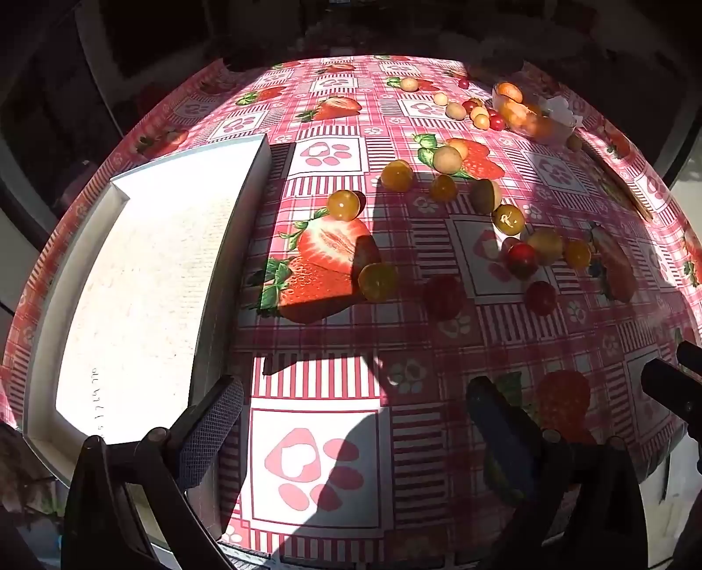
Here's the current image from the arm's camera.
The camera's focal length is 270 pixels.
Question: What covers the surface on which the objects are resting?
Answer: The surface is covered with a red, pink and white checked tablecloth printed with strawberries and paw prints.

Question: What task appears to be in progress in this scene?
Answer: The task appears to involve picking up the small round items scattered on the table, possibly to place them in the white box.

Question: Does the point at <460, 181> or the point at <208, 378> sit farther from the camera?
Answer: the point at <460, 181>

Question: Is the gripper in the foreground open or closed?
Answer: The gripper is open, with a wide gap between its fingers.

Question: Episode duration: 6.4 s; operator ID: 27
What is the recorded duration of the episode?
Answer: The recorded duration of the episode is 6.4 s.

